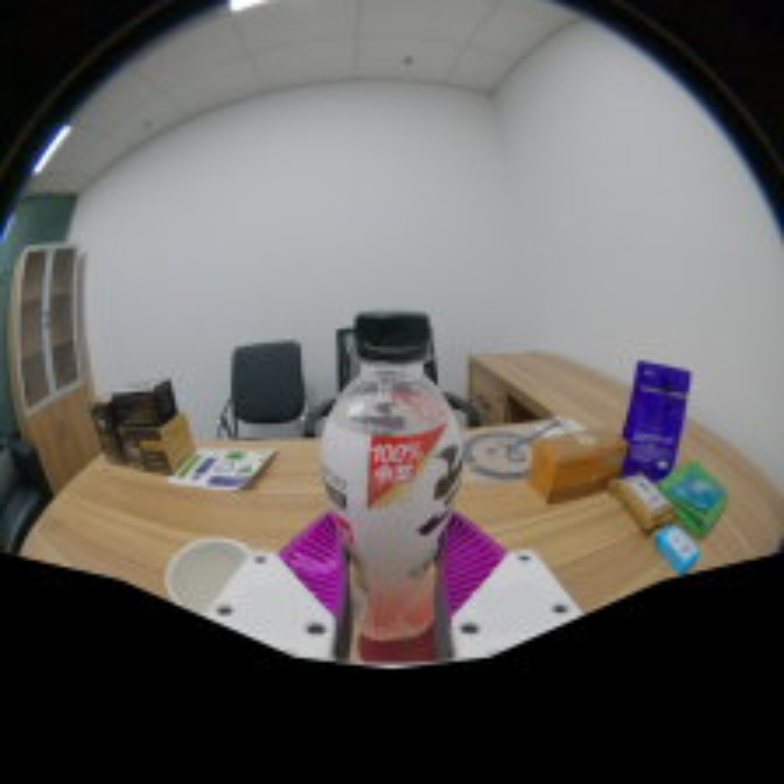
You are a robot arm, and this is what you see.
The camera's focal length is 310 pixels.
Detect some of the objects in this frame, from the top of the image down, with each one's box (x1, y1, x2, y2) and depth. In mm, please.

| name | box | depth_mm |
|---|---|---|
| black office chair | [304, 329, 480, 438] | 1273 |
| black office chair | [217, 340, 308, 441] | 1373 |
| black box | [112, 378, 178, 427] | 410 |
| brown cardboard box | [119, 413, 196, 476] | 431 |
| brown cardboard box | [528, 427, 626, 504] | 355 |
| white cup | [164, 539, 252, 612] | 199 |

